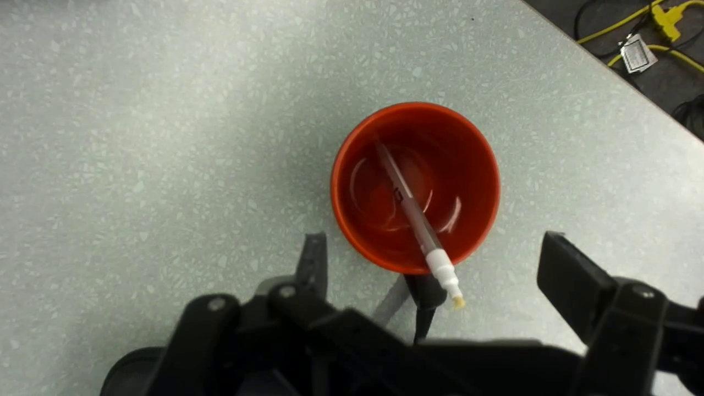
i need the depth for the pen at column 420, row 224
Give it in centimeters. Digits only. 21.5
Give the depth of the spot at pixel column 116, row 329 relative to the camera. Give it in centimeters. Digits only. 27.2
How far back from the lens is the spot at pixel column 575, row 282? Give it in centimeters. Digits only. 13.4
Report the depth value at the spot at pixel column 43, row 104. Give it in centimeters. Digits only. 26.5
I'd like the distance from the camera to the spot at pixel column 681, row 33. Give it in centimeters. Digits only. 109.5
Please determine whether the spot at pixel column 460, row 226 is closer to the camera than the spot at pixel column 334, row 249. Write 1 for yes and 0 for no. 1
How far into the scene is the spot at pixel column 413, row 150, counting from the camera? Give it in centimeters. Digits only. 27.2
